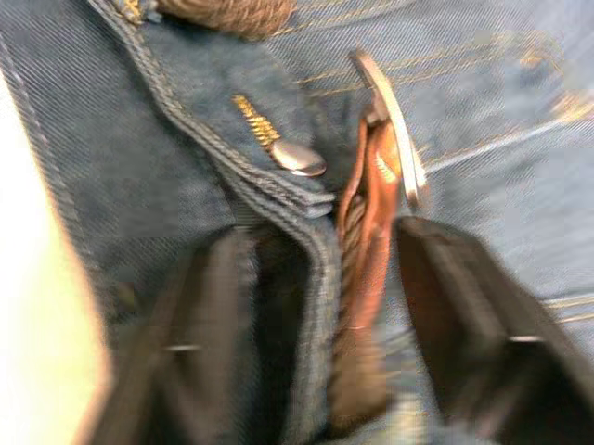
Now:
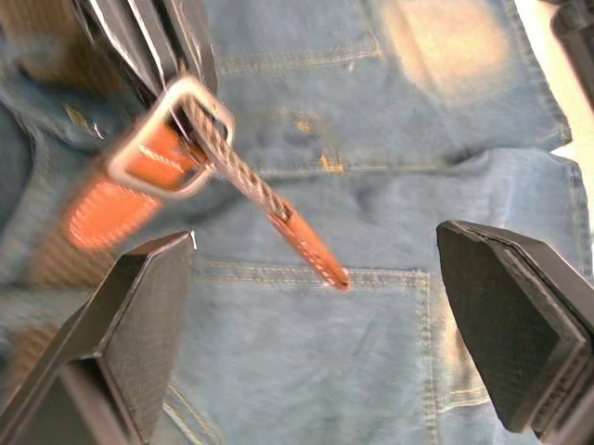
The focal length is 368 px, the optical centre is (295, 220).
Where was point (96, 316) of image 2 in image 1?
on the gripper
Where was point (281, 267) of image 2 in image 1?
hidden
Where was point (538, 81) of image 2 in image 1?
out of view
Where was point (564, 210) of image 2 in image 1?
out of view
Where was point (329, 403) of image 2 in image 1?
out of view
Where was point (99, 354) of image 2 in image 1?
on the gripper
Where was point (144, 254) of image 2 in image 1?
on the gripper
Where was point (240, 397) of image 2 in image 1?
out of view
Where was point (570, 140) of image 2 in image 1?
out of view
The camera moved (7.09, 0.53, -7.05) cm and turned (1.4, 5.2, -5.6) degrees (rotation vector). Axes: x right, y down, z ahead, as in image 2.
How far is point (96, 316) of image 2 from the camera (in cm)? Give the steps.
In image 1: it moves with the camera, so can't triangulate
Estimated depth ≈ 6.4 cm
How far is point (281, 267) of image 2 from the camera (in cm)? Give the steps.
In image 1: hidden, so can't triangulate
Estimated depth ≈ 21.8 cm
